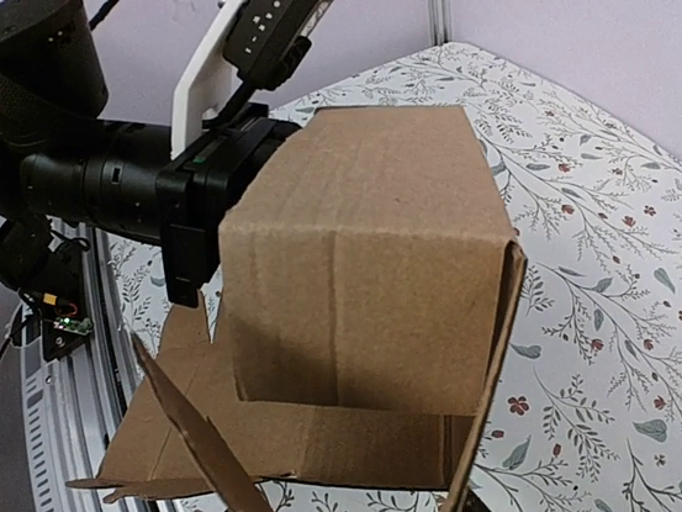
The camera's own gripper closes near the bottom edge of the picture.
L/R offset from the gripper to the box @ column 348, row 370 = left by 0.1cm
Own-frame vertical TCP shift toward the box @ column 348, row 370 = up
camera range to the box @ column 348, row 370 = 10.1cm
